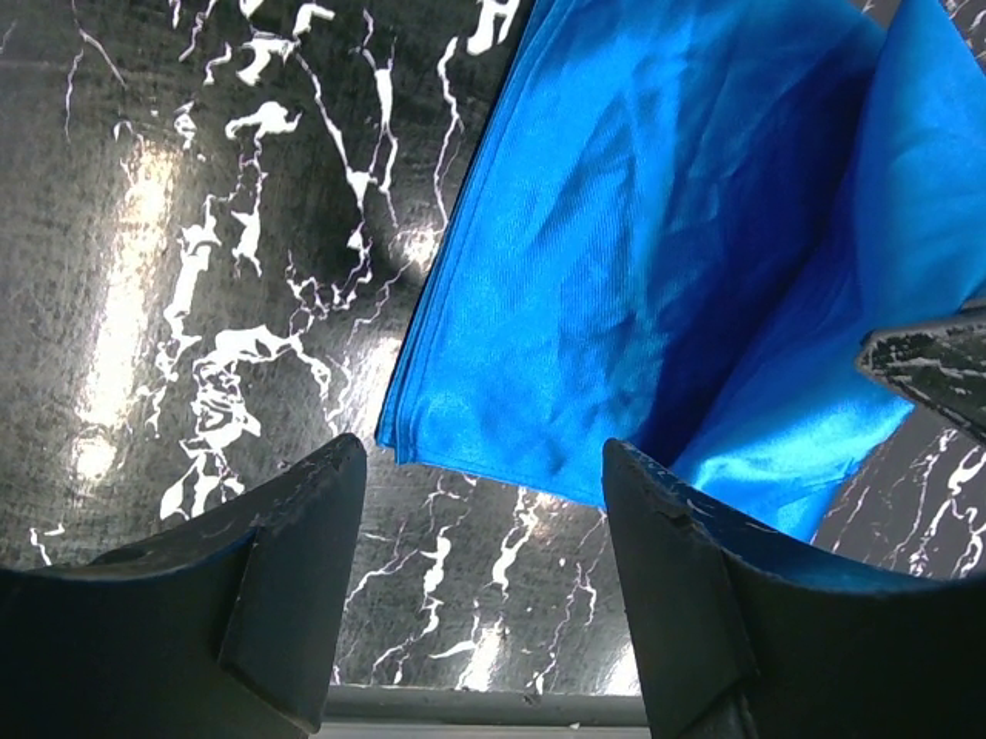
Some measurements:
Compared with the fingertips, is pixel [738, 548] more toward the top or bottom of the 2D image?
bottom

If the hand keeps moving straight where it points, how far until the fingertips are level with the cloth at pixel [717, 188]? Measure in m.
0.144

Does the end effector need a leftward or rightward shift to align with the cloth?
right

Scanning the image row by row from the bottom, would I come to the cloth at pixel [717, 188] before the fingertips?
no

